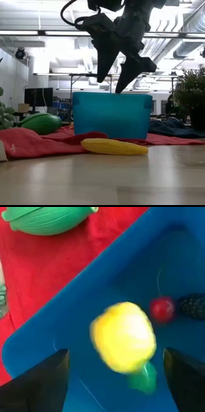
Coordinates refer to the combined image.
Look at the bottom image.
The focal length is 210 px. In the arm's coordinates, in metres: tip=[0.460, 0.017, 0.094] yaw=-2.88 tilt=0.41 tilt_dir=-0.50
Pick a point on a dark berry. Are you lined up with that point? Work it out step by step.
Dark berry: at (197, 305)
Spot straight below the gripper: (139, 333)
Gap right in the image ≈ 0.048 m
Gap up in the image ≈ 0.027 m
Image right, in the arm's axes = (cos(yaw), sin(yaw)) = (cos(-2.88), sin(-2.88)) = (-0.966, -0.259)
Image up, in the arm's axes = (-sin(yaw), cos(yaw)) = (0.259, -0.966)
Move = gap right × image right + gap up × image up = 0.048 × (-0.966, -0.259) + 0.027 × (0.259, -0.966) = (-0.039, -0.039) m
Goal = tip + move = (0.460, 0.017) + (-0.039, -0.039) = (0.421, -0.022) m
Length of the move = √((-0.039)² + (-0.039)²) = 0.055 m
Lined up (within 0.02 m)? 0.055 ≥ 0.02, so no
